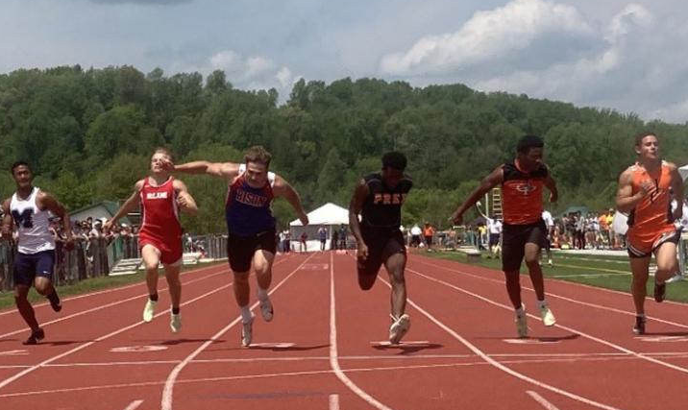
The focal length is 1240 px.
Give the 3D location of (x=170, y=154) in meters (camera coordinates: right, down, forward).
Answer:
(-1.77, -0.52, 12.56)

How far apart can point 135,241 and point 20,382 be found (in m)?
37.8

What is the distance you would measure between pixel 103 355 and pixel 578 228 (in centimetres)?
4421

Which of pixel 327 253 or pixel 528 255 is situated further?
pixel 327 253

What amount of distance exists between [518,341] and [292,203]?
256 cm

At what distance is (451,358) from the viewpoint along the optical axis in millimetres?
10540

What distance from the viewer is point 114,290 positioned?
26.0 m

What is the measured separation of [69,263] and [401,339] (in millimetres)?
20182

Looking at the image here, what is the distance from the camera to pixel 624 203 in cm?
1201

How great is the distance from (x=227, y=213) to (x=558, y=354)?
3.40 metres

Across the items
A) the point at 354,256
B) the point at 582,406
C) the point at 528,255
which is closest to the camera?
the point at 582,406

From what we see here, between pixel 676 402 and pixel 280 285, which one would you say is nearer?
pixel 676 402

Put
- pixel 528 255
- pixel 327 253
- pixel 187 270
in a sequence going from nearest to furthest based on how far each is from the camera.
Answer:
pixel 528 255 → pixel 187 270 → pixel 327 253

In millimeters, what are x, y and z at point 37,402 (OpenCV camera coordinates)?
(-2079, 1345, 8348)

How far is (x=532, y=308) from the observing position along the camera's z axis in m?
17.3

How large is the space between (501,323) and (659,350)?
3929mm

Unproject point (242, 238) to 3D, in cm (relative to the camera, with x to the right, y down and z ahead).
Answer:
(-97, 32, 1176)

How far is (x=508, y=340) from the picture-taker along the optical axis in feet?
39.6

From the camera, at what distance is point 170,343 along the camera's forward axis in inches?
496

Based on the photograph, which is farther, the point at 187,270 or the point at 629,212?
the point at 187,270

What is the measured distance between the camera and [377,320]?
50.3 ft

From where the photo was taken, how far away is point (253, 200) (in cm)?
1163

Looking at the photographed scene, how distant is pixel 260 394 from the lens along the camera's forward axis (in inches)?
332
